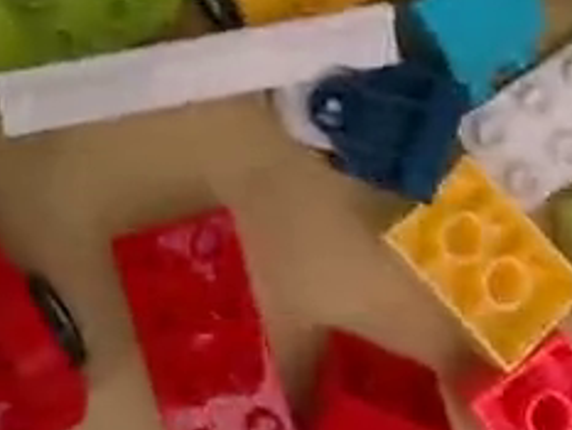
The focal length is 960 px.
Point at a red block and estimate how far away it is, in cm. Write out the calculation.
Position in the image: (222, 404)
Endpoints: (144, 364), (262, 330)
Apparent size = √((262 - 144)² + (364 - 330)²) = 123 px
True size ≈ 3.1 cm
Distance = focal length · true size / apparent size = 960 · 3.1 / 123 = 24.2 cm
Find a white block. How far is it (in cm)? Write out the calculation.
Position in the image: (222, 65)
Endpoints: (192, 40), (203, 100)
Apparent size = √((203 - 192)² + (100 - 40)²) = 61 px
True size ≈ 1.5 cm
Distance = focal length · true size / apparent size = 960 · 1.5 / 61 = 23.6 cm
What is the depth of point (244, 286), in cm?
24.3
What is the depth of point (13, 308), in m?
0.231
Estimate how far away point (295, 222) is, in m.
0.266
